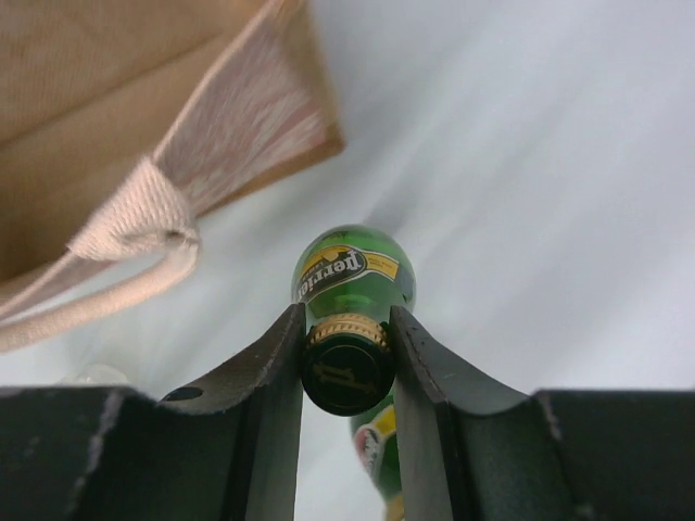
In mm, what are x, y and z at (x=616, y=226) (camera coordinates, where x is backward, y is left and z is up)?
(-365, -229, 32)

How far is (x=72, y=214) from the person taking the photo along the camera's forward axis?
36.9 centimetres

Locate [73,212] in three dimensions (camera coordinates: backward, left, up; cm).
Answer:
(-36.9, 24.5, 4.5)

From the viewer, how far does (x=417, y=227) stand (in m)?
0.37

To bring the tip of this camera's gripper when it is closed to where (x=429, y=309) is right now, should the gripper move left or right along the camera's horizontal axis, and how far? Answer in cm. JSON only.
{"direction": "right", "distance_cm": 6.9}

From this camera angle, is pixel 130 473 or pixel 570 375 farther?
pixel 570 375

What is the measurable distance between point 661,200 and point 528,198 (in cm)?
11.6

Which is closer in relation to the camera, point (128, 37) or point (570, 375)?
point (128, 37)

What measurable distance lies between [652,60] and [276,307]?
1.256 feet

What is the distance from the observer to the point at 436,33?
353mm

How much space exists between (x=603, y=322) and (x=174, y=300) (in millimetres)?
382

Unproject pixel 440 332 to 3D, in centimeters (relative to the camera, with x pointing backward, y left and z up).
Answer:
(-37.6, -7.8, -6.2)

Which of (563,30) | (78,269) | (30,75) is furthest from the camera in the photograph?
(563,30)

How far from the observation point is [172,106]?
359 millimetres

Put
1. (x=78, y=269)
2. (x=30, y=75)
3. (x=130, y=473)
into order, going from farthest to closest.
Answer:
(x=30, y=75) → (x=78, y=269) → (x=130, y=473)

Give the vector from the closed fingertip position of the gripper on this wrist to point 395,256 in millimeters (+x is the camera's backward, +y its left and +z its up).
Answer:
(-67, -23, 20)

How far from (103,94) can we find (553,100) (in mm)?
383

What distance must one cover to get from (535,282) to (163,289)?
11.73 inches

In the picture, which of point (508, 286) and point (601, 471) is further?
point (508, 286)

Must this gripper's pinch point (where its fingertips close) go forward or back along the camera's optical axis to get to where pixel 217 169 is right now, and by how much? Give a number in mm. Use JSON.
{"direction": "forward", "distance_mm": 36}

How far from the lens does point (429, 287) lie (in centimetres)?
37.2

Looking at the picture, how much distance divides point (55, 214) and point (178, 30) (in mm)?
191

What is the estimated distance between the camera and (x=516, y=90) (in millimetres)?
356

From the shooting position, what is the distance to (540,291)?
1.217 feet

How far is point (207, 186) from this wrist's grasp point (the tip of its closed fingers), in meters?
0.10

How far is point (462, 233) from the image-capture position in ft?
1.21

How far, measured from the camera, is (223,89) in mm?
124
